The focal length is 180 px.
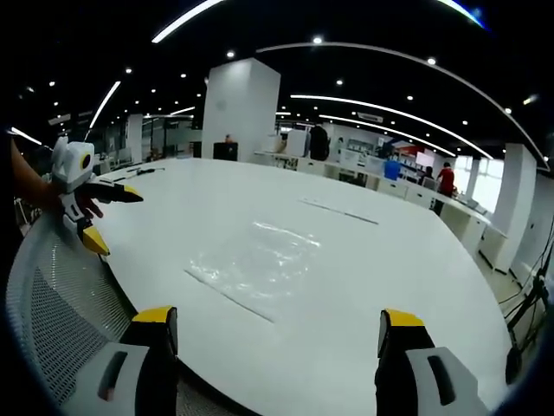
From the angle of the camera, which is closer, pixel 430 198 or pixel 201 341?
pixel 201 341

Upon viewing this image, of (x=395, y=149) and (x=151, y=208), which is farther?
(x=395, y=149)

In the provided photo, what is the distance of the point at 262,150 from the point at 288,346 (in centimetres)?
287.4

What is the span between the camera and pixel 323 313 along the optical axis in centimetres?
22.6

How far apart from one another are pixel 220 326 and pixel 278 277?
0.415 ft

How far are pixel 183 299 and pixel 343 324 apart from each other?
22.2cm

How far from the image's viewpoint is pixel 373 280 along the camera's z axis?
0.971 ft

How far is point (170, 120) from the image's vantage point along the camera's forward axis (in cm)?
433.9

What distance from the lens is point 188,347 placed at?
153 mm

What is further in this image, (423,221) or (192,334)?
(423,221)

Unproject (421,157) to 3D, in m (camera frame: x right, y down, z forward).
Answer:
(3.947, -1.800, 3.594)

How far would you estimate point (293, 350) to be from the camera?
0.563 ft

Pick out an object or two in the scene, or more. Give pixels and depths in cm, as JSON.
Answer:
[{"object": "bag", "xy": [254, 264], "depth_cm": 31.2}]

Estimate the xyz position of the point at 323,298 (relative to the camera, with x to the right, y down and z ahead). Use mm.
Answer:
(69, 114, 253)

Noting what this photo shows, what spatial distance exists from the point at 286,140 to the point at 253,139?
0.55 metres

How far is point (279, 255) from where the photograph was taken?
34.6 cm

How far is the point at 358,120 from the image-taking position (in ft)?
15.22

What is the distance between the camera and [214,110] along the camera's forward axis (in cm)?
236.8
